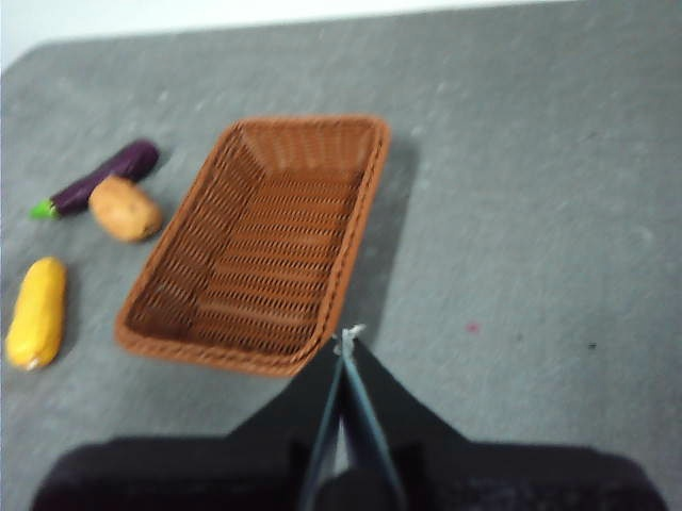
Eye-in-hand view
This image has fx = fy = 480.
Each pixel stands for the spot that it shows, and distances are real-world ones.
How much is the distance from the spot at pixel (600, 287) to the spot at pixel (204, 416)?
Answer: 34.5 cm
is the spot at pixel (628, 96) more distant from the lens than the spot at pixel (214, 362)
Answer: yes
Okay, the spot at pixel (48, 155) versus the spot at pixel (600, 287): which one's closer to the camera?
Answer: the spot at pixel (600, 287)
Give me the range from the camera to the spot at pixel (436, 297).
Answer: 42.2 cm
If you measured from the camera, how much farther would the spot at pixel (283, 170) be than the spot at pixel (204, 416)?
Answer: 14.7 cm
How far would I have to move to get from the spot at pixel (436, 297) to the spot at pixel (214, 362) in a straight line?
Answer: 19.3 cm
